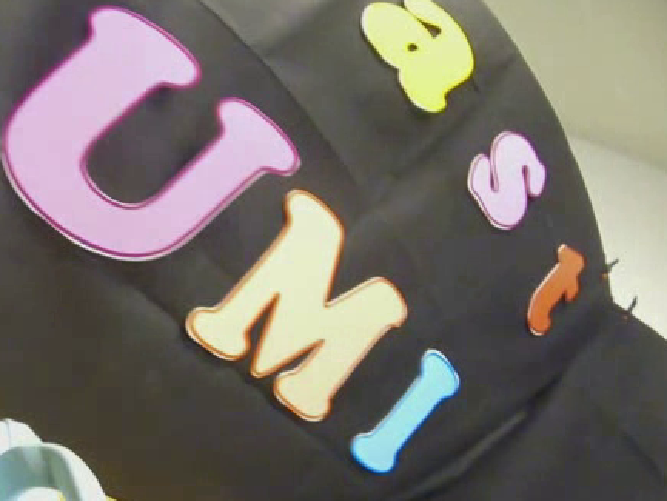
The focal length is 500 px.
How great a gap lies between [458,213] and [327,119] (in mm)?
312

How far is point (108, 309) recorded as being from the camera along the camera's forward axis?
58.5 centimetres

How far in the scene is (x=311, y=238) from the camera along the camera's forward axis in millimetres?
722

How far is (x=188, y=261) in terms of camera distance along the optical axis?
2.055 feet

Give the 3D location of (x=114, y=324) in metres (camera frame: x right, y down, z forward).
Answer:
(-0.286, 0.108, 0.593)

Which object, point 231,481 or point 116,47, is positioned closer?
point 116,47

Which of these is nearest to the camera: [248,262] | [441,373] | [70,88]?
[70,88]

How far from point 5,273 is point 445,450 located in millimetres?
983

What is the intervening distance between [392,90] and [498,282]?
1.515 feet

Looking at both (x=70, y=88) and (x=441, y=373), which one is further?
(x=441, y=373)

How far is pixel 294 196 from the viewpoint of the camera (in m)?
0.693

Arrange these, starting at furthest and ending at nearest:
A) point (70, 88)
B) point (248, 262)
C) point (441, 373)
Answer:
1. point (441, 373)
2. point (248, 262)
3. point (70, 88)

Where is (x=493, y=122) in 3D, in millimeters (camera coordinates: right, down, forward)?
(327, -281, 888)

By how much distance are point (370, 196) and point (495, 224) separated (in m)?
0.313

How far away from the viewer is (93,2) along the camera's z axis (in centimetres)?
49.3

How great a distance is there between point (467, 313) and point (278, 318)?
0.416 metres

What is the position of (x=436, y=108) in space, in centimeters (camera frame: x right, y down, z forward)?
(19.7, -27.5, 81.3)

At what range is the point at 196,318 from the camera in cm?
65.1

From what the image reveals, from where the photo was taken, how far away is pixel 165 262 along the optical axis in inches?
24.02

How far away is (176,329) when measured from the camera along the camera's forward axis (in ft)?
2.097

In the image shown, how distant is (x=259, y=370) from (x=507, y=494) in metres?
0.760

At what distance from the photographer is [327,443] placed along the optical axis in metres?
0.850

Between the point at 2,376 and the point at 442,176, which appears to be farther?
the point at 442,176
